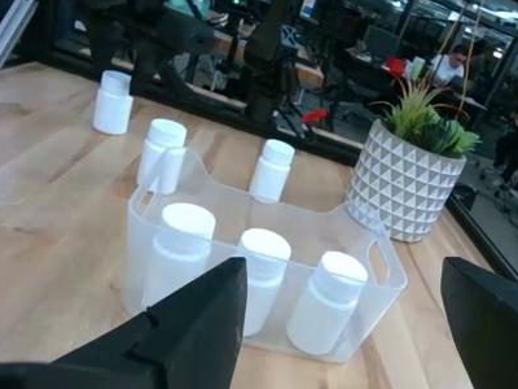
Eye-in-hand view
If someone pokes the left side of the bottle located at (326,305) from the camera's perspective, does it slide farther or closer with respect to the potted plant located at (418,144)?
Closer.

Sweeping sideways from the photo's centre, which direction gets you to the potted plant before you hit the edge, right or left?
Right.

